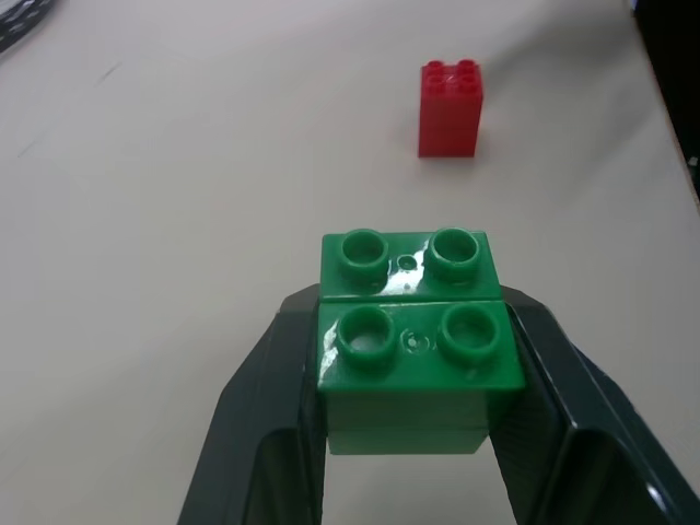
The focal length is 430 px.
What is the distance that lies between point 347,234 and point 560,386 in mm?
43

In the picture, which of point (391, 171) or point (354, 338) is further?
point (391, 171)

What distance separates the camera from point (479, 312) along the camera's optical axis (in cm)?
7.0

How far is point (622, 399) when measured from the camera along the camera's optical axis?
6.0 cm

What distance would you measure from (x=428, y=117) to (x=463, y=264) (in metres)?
0.160

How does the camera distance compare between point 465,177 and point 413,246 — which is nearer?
point 413,246

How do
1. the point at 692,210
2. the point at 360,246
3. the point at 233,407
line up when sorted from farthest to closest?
the point at 692,210 → the point at 360,246 → the point at 233,407

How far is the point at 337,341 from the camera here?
0.069 metres

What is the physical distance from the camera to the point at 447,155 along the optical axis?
0.231 metres

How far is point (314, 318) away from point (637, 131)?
0.780 ft

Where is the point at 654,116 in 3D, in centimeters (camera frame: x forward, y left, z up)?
(23.6, -16.9, 8.2)

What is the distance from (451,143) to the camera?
8.86 inches

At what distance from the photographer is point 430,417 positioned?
0.074 metres

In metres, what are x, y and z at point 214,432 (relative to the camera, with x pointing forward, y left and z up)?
(0.058, 0.018, -0.023)

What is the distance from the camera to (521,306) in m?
0.076

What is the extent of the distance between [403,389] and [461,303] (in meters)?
0.017

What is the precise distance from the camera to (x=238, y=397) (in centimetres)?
6.0

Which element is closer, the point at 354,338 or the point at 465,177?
the point at 354,338

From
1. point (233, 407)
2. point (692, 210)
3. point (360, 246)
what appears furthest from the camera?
point (692, 210)

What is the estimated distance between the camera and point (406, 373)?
2.65 inches

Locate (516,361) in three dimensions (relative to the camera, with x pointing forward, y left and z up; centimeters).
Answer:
(6.7, -2.6, -1.5)

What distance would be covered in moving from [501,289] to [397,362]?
1.12 inches

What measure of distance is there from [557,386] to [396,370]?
23 mm
